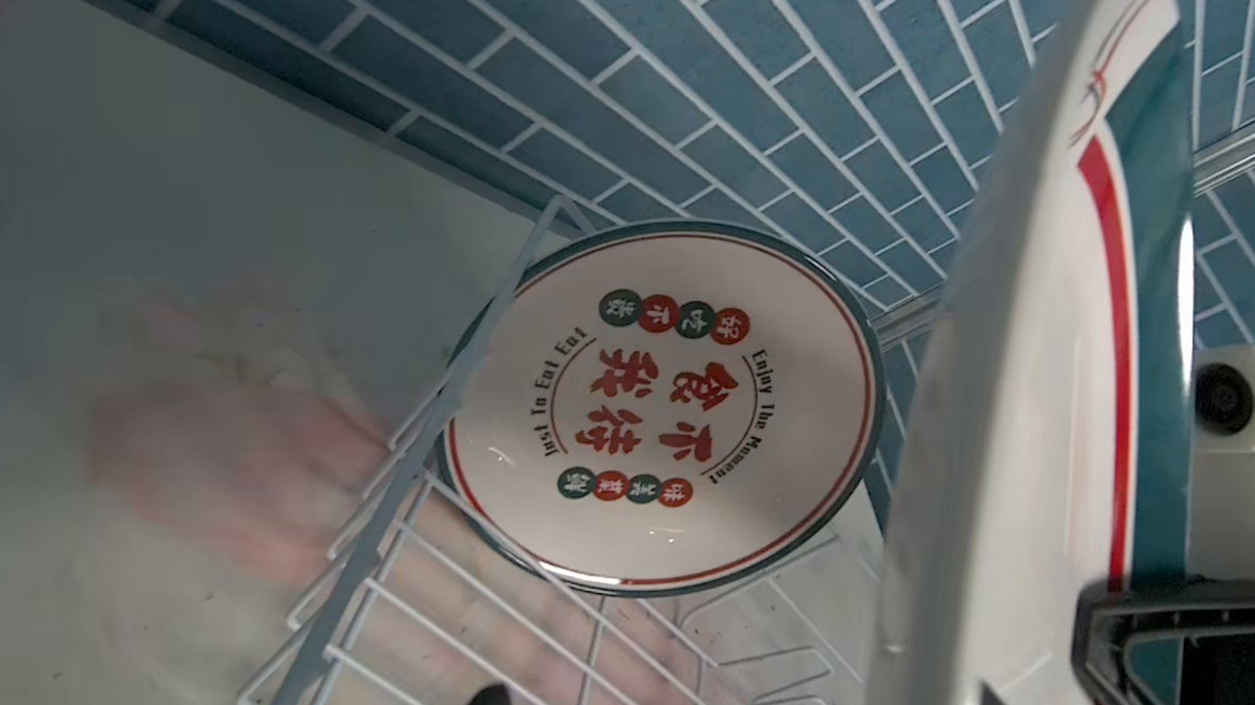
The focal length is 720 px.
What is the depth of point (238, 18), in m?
0.360
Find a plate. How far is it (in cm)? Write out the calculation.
Location: (663, 428)
Edge pixels: (584, 587), (761, 235)
Size in the image = √((761 - 584)² + (587 - 235)²) = 394 px
Real size ≈ 17.4 cm
Depth = focal length · real size / size in the image = 720 · 17.4 / 394 = 31.8 cm
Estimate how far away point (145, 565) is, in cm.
23.5
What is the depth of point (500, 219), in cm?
46.9
